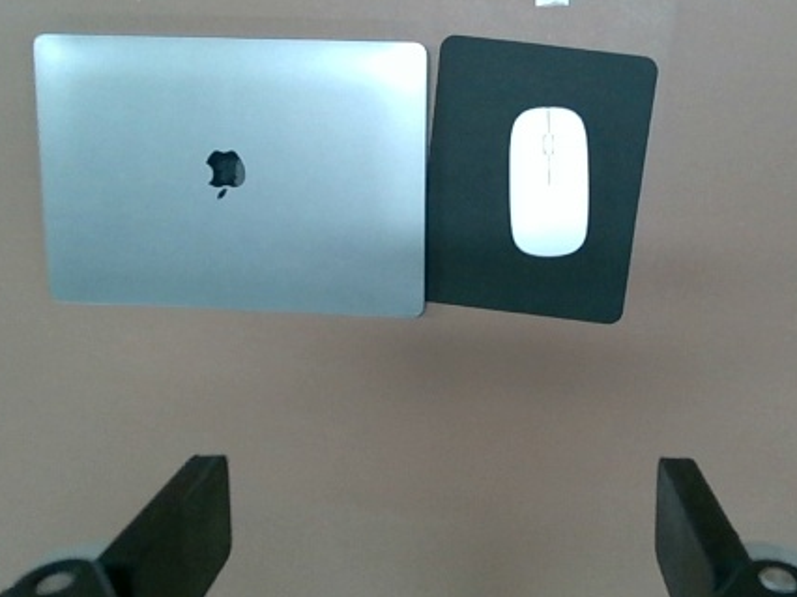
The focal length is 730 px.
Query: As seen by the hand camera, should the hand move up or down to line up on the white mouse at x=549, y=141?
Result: In the picture, up.
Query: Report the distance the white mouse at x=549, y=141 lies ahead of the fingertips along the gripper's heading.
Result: The white mouse at x=549, y=141: 391 mm.
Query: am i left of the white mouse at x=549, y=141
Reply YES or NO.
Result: YES.
